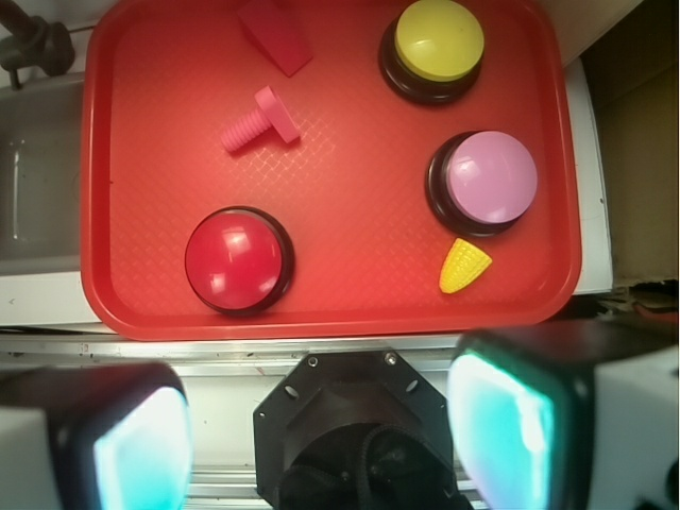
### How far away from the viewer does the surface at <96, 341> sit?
Around 28.4cm

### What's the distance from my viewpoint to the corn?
Around 27.0cm

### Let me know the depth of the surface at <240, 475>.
Around 28.0cm

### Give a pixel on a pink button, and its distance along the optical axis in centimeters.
<490, 181>, 26.1cm

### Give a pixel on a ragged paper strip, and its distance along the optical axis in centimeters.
Not in view

